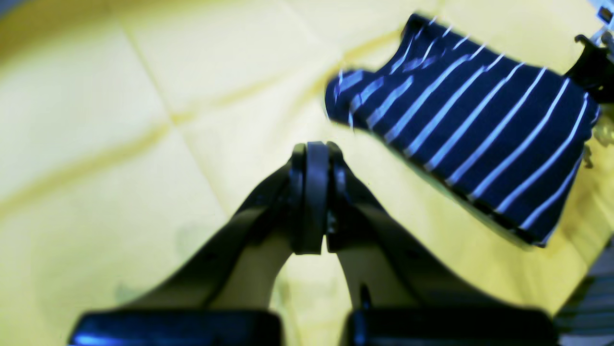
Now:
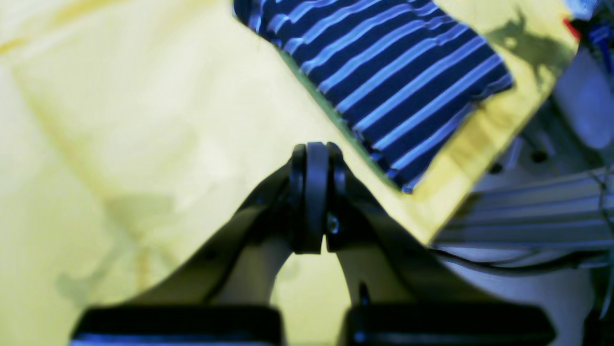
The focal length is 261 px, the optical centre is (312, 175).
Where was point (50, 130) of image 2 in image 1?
[209, 186]
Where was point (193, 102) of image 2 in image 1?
hidden
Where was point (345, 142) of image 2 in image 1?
[441, 212]
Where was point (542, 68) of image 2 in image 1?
out of view
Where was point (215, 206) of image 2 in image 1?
[322, 261]
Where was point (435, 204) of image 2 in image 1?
[542, 287]
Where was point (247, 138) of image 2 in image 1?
hidden
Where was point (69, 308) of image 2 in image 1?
hidden
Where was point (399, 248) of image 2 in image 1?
on the gripper
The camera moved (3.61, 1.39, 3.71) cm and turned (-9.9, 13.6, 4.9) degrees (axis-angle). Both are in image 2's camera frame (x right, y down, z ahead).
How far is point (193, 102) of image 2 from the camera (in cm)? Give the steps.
Same point in image 1: hidden, so can't triangulate
Depth by eye ≈ 23.5 cm
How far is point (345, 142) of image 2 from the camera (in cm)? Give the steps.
Same point in image 1: (441, 212)
Lens distortion: small
Without the rotation = (441, 212) rotated by (9.9, -13.6, -4.9) degrees = (371, 158)
Parallax in x = 371 - 345 = 26 px
Pixels from centre = 371 - 312 = 59 px
Depth = (focal length * move right - pixels from centre * move ahead) / parallax = (261 * 3.61 - 59 * 3.71) / 26 = (942.21 - 218.89) / 26 = 723.32 / 26 = 27.8 cm
